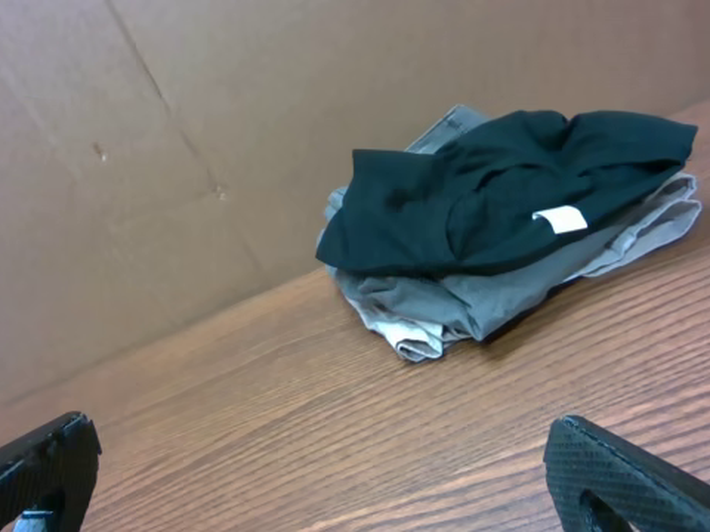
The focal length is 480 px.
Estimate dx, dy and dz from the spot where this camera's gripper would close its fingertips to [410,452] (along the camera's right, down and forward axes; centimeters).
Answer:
(4.4, 9.1, 23.0)

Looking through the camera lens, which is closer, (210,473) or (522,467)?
(522,467)

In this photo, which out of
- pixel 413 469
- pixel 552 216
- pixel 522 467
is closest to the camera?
pixel 522 467

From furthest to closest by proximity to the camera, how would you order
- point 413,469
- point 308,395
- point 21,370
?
point 21,370
point 308,395
point 413,469

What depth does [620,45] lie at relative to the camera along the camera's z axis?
59.8 centimetres

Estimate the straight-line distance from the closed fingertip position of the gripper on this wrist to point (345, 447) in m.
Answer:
0.275

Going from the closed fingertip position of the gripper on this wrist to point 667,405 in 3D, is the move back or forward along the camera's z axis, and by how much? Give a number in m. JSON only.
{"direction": "forward", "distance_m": 0.192}

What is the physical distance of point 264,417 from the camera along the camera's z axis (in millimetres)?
416

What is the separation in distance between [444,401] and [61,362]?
0.573 meters

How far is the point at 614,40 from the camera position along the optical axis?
0.595 m

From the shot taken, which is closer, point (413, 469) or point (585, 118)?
point (413, 469)

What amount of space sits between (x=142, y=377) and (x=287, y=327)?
20.0 centimetres

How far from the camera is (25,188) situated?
55.6 cm

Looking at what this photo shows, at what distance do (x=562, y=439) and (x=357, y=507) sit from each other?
0.246m

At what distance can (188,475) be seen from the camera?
1.275ft

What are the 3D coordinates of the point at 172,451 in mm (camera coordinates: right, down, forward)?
(-166, 169, 425)

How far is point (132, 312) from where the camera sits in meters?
0.642

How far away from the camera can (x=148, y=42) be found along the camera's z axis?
1.706ft

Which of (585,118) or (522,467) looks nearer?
(522,467)

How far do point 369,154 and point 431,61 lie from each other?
19.0 cm

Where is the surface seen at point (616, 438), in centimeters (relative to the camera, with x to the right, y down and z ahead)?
(4.3, 2.9, 8.3)

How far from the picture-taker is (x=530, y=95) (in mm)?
610

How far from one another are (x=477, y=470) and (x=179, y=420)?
299mm

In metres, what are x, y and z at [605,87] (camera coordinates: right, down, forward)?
(0.312, -0.223, 0.617)

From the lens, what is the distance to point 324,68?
1.844 feet

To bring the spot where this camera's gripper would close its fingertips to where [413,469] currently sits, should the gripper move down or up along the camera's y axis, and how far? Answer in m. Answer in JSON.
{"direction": "down", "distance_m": 0.097}

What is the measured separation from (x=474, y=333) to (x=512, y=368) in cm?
3.7
